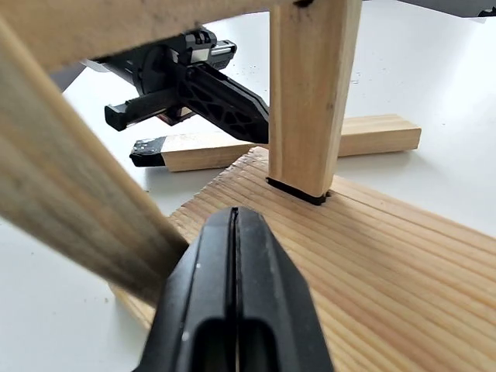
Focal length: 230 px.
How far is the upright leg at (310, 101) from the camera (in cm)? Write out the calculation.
True span ≈ 3.7 cm
Edges: (270, 101), (346, 102)
Apparent span = √((346 − 270)² + (102 − 101)²) = 76 px
Distance = focal length × true span ÷ apparent span = 230 × 3.7 ÷ 76 = 11.2 cm
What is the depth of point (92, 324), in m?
0.125
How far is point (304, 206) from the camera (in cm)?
14.1
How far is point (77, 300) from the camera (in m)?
0.135
